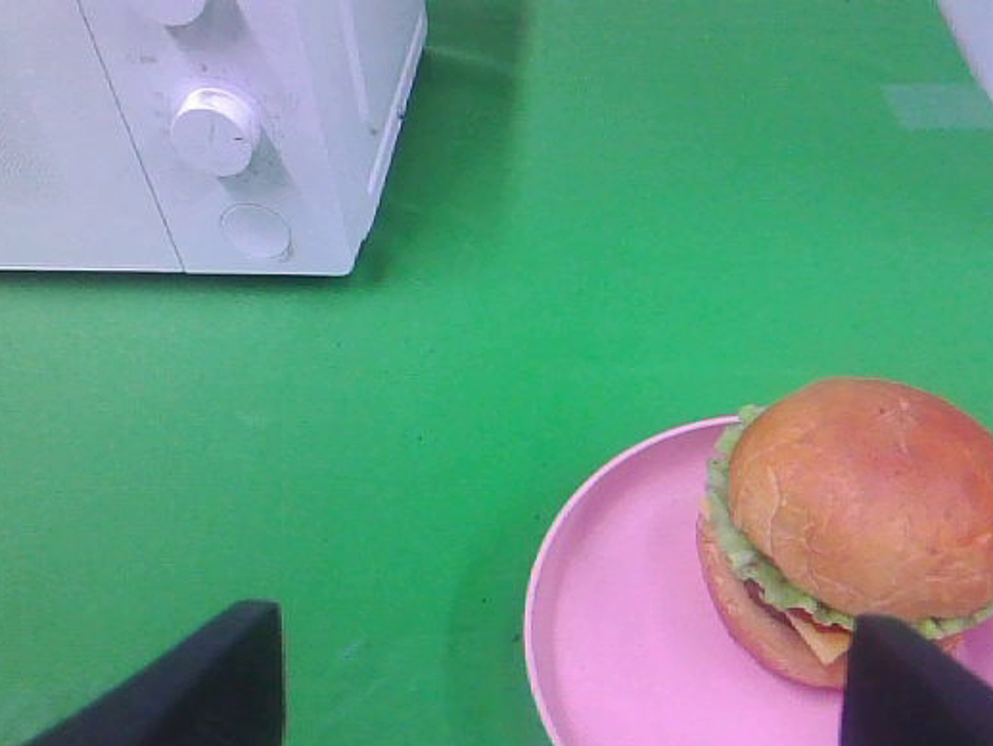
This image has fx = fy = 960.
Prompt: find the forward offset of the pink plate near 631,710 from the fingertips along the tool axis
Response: 20.3 centimetres

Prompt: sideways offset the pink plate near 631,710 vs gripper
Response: right 2.6 centimetres

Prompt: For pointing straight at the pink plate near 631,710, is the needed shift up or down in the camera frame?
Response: down

